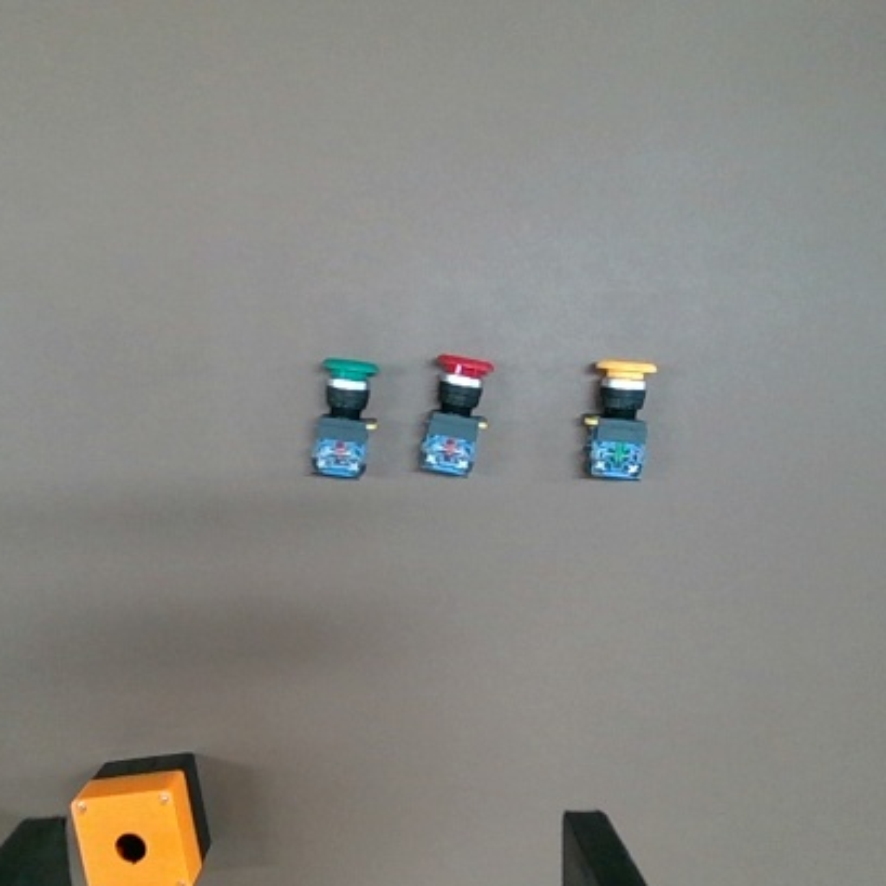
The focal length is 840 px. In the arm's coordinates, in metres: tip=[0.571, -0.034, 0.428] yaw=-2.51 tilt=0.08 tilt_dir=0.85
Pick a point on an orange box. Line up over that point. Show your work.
Orange box: at (137, 813)
Spot straight below the gripper: (397, 526)
Gap right in the image: about -0.174 m
Gap up in the image: about -0.187 m
Image right, in the arm's axes = (cos(yaw), sin(yaw)) = (cos(-2.51), sin(-2.51)) = (-0.807, -0.590)
Image up, in the arm's axes = (-sin(yaw), cos(yaw)) = (0.590, -0.807)
Move = gap right * image right + gap up * image up = -0.174 * (-0.807, -0.590) + (-0.187) * (0.590, -0.807) = (0.030, 0.254) m
Goal = tip + move = (0.571, -0.034) + (0.030, 0.254) = (0.601, 0.220) m
Distance to move = sqrt(0.030^2 + 0.254^2) = 0.256 m
Lined up before the move (within 0.02 m)? 0.256 >= 0.02, so no
